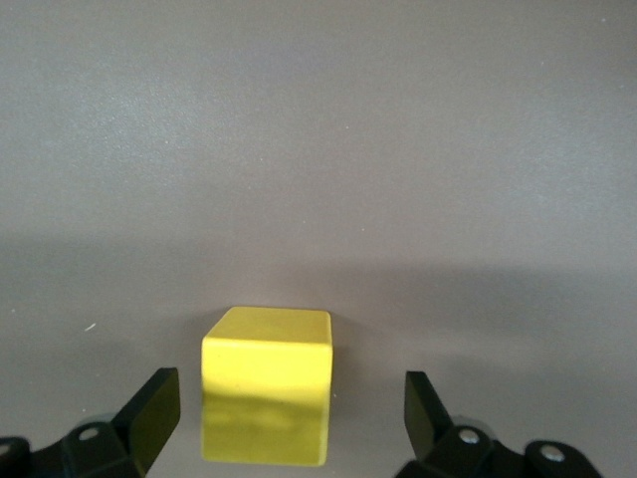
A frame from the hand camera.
Input: Is the small bright yellow cube at x=267, y=383 at less than 0.07 m from the camera? Write 1 for yes and 0 for no.
Output: 0
Input: The spot at pixel x=457, y=402 — depth? Tell me briefly.
Output: About 0.195 m from the camera.
Input: How distant is the small bright yellow cube at x=267, y=383 from the spot at pixel x=557, y=102? Tell me briefly.
Output: About 0.182 m.
Input: Please identify which of the spot at pixel x=400, y=31 and the spot at pixel x=469, y=432 is nearest the camera. Answer in a sentence.
Output: The spot at pixel x=469, y=432 is the nearer one.
Input: Report the depth value at the spot at pixel x=557, y=102. Tell me briefly.
Output: About 0.180 m.
Input: Give me the range from the camera to the spot at pixel x=10, y=283. Tell me briefly.
Output: About 0.190 m.
Input: How far away from the viewer does the spot at pixel x=610, y=329 sit? Answer in a sentence.
Output: Its depth is about 0.190 m.
Input: Find the distance between the spot at pixel x=130, y=232 and the spot at pixel x=10, y=283. Tell me briefly.
Output: About 0.067 m apart.
